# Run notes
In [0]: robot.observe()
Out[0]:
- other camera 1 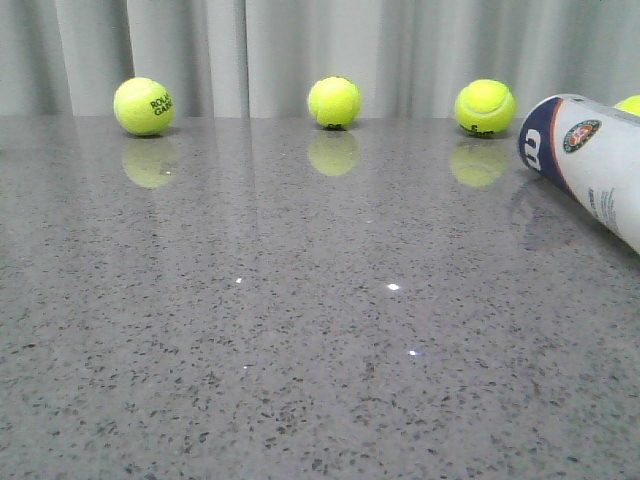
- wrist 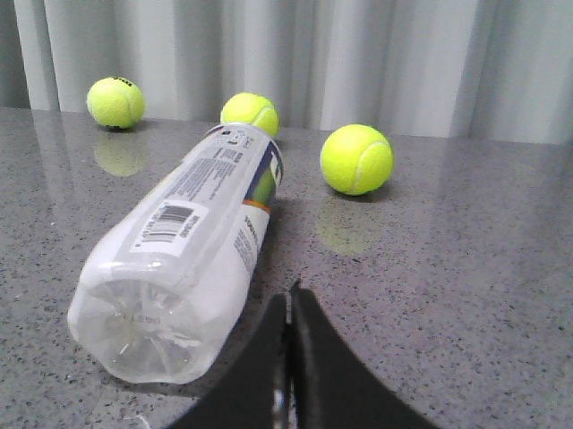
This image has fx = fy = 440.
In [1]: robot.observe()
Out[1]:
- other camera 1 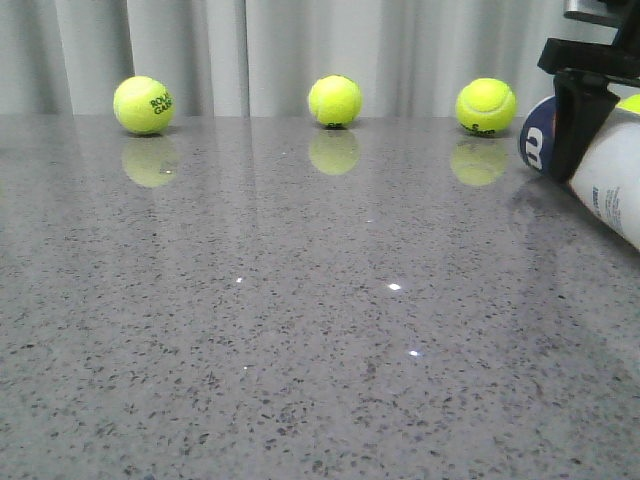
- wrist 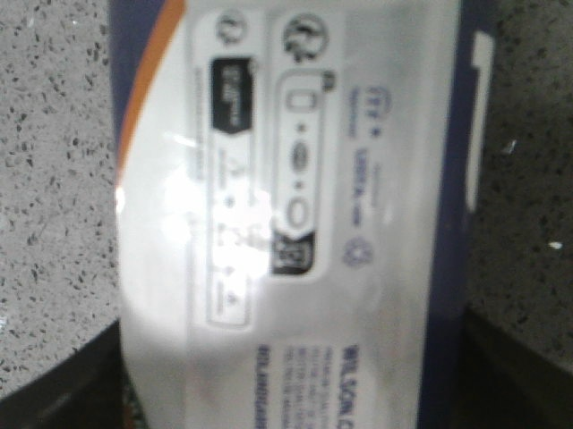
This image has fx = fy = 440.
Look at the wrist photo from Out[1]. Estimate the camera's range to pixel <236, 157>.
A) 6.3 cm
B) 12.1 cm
A
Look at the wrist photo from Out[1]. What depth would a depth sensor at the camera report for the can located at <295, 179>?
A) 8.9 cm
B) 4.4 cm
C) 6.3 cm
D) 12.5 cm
C
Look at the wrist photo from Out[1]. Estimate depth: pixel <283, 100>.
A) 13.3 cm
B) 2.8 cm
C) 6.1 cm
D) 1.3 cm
C
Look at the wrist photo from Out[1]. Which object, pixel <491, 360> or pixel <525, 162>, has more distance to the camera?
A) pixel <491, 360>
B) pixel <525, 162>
B
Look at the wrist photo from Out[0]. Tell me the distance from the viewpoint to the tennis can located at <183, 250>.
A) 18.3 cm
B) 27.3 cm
A
